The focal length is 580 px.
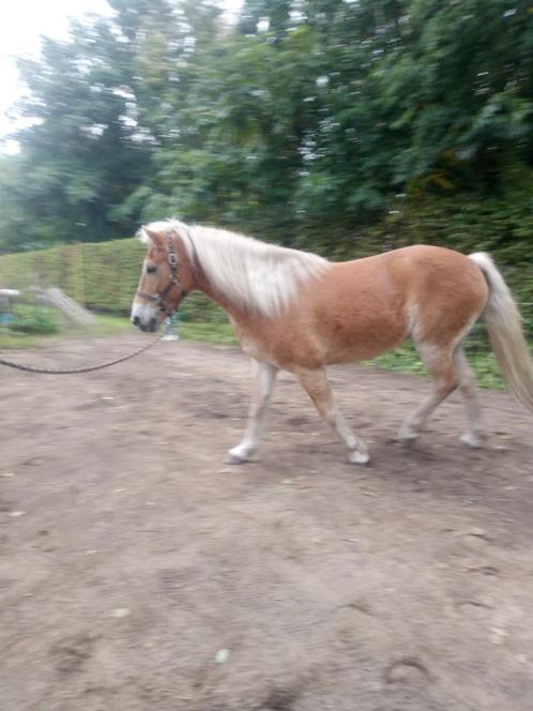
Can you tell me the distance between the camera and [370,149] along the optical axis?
33.2 feet

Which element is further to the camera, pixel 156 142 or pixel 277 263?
pixel 156 142

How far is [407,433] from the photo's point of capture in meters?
4.66

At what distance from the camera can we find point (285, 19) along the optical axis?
1112 cm

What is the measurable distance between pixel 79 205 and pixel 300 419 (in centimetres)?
2014

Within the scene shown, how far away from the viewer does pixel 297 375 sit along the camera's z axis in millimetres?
4176

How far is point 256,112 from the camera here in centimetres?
1092

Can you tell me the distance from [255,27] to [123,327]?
6.88m

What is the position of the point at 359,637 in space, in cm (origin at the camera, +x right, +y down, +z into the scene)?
(38, 115, 238)

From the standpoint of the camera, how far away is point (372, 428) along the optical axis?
5254mm

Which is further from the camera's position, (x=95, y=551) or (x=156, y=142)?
(x=156, y=142)

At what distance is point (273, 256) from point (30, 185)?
21332mm

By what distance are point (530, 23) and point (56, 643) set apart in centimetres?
881

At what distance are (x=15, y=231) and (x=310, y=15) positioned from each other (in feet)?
60.3

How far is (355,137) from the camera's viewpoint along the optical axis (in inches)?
407

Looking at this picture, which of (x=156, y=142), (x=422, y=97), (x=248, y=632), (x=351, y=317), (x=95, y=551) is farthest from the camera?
(x=156, y=142)

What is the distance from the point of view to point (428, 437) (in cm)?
496

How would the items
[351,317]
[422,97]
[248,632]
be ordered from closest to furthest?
1. [248,632]
2. [351,317]
3. [422,97]

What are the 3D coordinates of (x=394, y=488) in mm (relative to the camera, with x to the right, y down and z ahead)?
(849, 885, 3869)

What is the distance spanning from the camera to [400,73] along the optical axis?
8.90 m

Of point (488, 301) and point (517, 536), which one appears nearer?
point (517, 536)

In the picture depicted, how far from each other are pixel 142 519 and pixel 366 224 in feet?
27.5

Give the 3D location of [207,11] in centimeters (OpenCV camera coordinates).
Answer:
(-167, -965, 1634)
